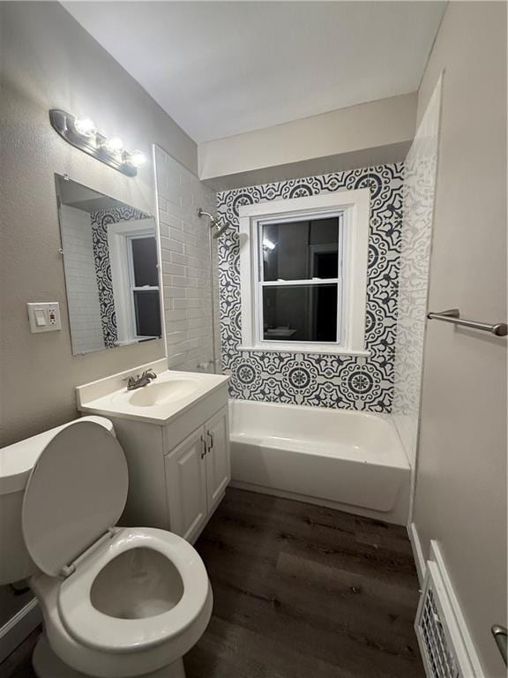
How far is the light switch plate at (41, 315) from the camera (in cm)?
109.8
